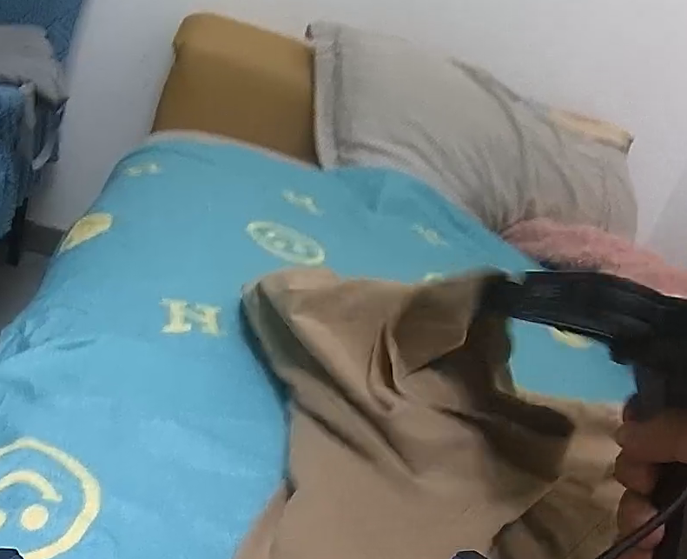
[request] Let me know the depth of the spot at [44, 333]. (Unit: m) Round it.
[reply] Approximately 0.37 meters.
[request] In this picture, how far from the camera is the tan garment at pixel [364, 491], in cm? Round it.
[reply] Depth: 31 centimeters.
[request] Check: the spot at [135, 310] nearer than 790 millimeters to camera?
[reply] Yep
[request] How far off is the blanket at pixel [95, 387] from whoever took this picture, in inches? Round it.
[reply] It's about 13 inches away.
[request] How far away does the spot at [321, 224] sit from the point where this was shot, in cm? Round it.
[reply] Close to 74 centimeters.
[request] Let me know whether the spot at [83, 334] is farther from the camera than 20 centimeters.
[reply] Yep
